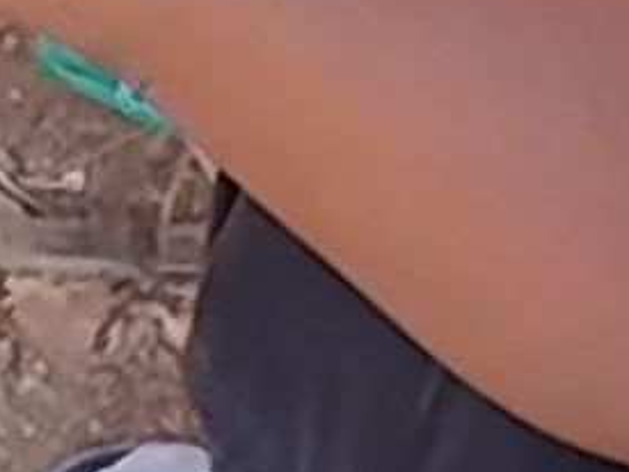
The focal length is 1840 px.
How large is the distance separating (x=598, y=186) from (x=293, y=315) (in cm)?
11.6

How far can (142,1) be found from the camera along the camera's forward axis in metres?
0.344

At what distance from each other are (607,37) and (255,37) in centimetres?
6.4

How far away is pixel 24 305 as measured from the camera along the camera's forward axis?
86.4 centimetres

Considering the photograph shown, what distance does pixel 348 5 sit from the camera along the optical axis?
0.334 m

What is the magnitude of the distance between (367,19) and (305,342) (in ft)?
0.390

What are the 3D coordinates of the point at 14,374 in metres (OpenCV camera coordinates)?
(-0.142, 0.065, 0.862)

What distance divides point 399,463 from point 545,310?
86mm

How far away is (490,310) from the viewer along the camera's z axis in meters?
0.355

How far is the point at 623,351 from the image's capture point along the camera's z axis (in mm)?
350

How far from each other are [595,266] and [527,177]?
0.022 m

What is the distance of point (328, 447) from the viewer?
1.434 feet

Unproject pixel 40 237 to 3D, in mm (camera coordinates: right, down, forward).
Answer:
(-130, 0, 869)

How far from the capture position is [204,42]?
1.129 ft

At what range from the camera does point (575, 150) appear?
0.332 meters

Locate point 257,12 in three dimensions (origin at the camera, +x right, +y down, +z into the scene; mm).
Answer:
(-11, -41, 339)

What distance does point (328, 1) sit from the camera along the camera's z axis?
0.335m

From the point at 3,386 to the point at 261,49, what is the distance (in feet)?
1.789
